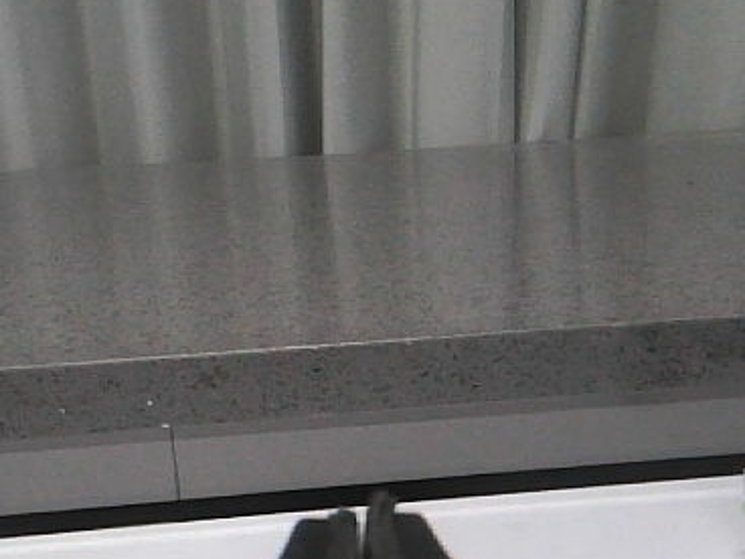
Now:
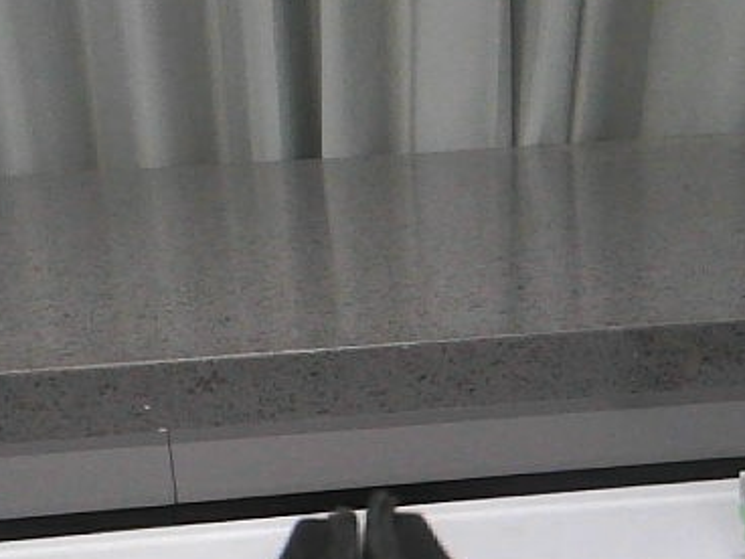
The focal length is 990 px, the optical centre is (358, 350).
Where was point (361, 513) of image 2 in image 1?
[362, 512]
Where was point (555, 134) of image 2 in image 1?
[558, 131]
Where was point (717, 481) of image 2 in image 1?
[721, 477]
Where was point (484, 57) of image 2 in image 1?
[487, 53]
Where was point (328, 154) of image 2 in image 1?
[330, 151]
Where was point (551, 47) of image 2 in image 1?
[554, 43]
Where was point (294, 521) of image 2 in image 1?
[295, 519]
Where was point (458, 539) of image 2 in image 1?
[459, 538]
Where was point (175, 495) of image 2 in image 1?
[178, 491]
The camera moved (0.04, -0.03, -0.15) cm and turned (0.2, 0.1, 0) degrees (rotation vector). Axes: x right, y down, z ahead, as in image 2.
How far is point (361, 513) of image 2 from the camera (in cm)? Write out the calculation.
Match in image 1: (362, 512)
Lens distortion: small
With the camera's turn undone = (362, 512) rotated by (-0.2, -0.1, 0) degrees = (360, 516)
Shift in y = 516 - 513 = 3 px, too small to triangulate
Depth ≈ 52.3 cm
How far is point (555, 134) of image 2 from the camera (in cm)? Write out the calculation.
Match in image 1: (558, 131)
Lens distortion: small
With the camera's turn undone = (558, 131) rotated by (-0.2, -0.1, 0) degrees = (556, 135)
Shift in x = 556 - 555 = 1 px, too small to triangulate
Depth ≈ 110.8 cm
